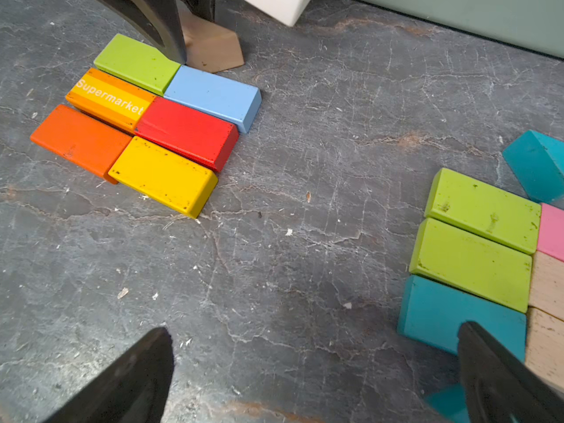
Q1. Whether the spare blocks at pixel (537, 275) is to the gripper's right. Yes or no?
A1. Yes

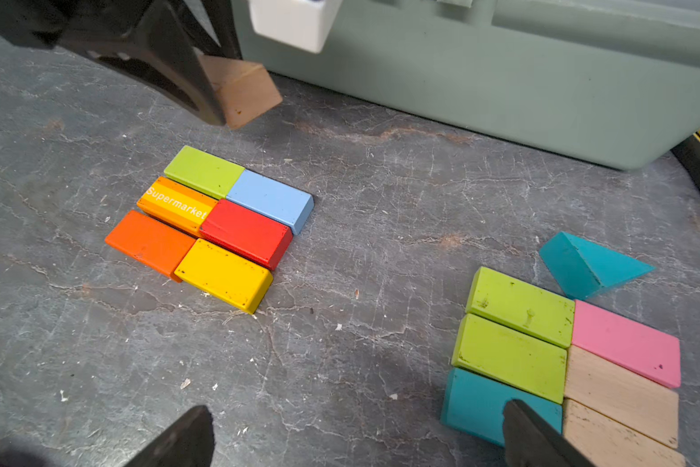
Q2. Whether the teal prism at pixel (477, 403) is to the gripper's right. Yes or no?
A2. Yes

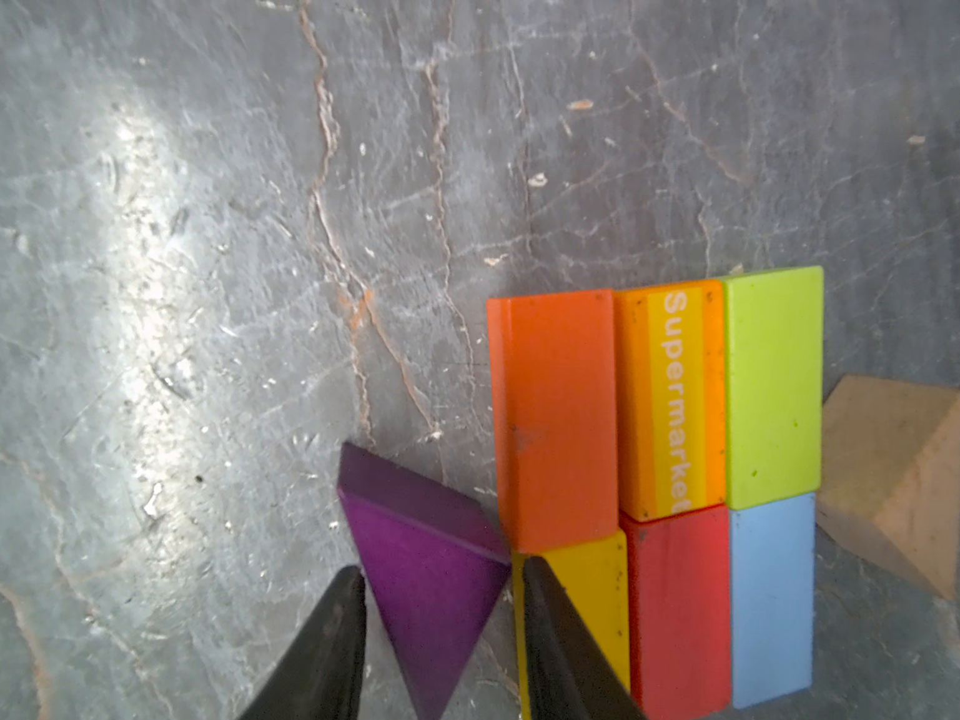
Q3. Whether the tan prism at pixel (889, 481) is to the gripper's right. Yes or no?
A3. Yes

